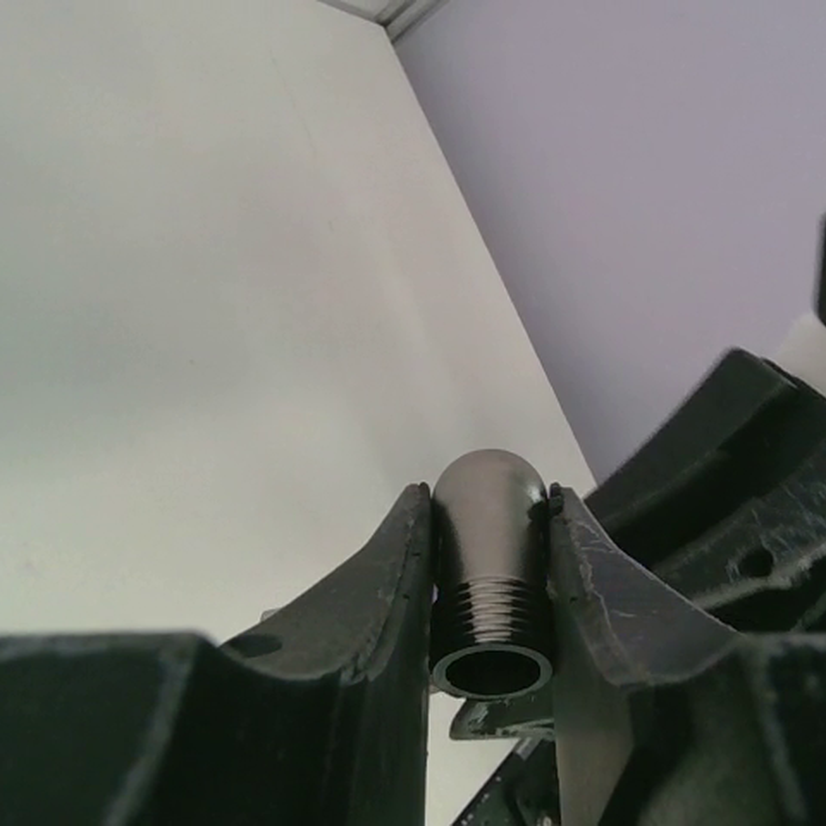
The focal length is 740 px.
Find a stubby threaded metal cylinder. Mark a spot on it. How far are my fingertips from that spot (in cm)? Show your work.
Where the fingertips would meet: pixel (495, 504), depth: about 14.9 cm
Stubby threaded metal cylinder: pixel (491, 649), depth: about 11.6 cm
Ahead = object depth - fingertip depth = 11.6 - 14.9 = -3.3 cm
Right of the fingertips: about 0.0 cm
Down from the fingertips: about 1.9 cm
Distance = sqrt(ahead^2 + right^2 + down^2) = sqrt((-3.3)^2 + 0.0^2 + 1.9^2) = 3.8 cm
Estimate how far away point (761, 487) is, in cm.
20.4
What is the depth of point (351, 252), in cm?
63.9
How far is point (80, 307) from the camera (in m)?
0.417
